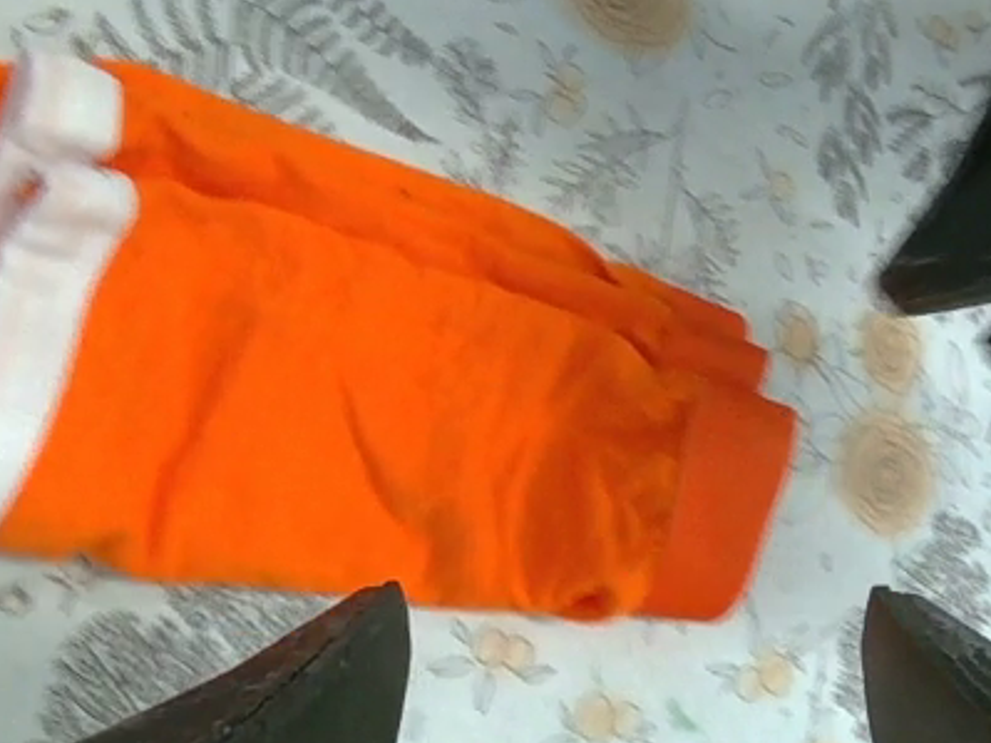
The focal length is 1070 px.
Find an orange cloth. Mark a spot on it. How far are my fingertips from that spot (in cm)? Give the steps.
Where the fingertips would meet: pixel (637, 618), depth ≈ 14.9 cm
Orange cloth: pixel (264, 366), depth ≈ 23.8 cm
Forward = object depth - fingertip depth = 23.8 - 14.9 = 8.9 cm
Right of the fingertips ≈ -8.4 cm
Down from the fingertips ≈ -4.5 cm
Straight-line distance = √(forward² + right² + down²) = √(8.9² + (-8.4)² + (-4.5)²) = 13.0 cm
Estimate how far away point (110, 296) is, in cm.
21.5
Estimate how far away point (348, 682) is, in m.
0.118
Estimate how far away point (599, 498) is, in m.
0.270
